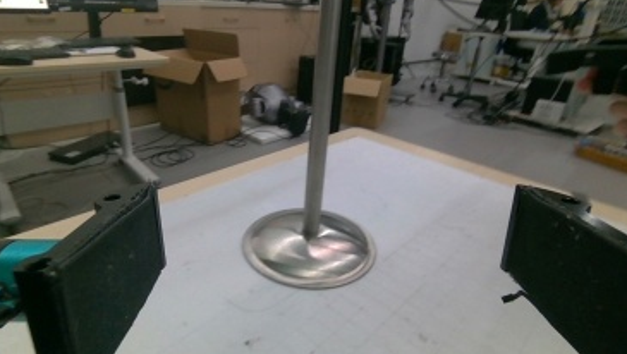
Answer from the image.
Which has more distance from the camera: the spot at 19,121 or the spot at 98,155?
[A] the spot at 98,155 [B] the spot at 19,121
[A]
Which has more distance from the camera: the spot at 268,7 or the spot at 440,103?
[A] the spot at 440,103 [B] the spot at 268,7
[A]
Which has more distance from the camera: the spot at 528,205 or the spot at 256,131?
[A] the spot at 256,131 [B] the spot at 528,205
[A]
What is the distance between the camera and the spot at 95,251?
[A] 0.07m [B] 0.03m [C] 0.02m [D] 0.13m
[A]
Distance between the spot at 256,131 and the spot at 268,7 please
[A] 0.17m [B] 0.33m [C] 0.65m [D] 1.30m
[D]
